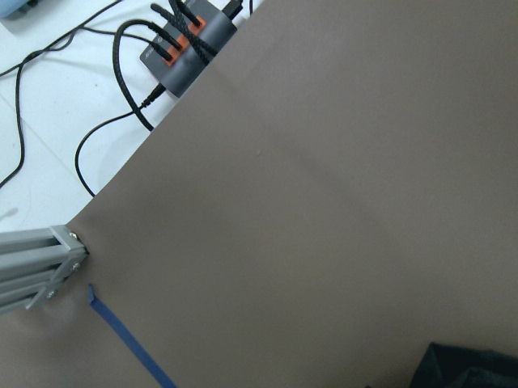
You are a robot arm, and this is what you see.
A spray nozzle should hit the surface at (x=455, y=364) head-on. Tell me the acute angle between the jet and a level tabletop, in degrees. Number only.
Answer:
79
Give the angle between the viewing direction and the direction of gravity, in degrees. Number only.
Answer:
12
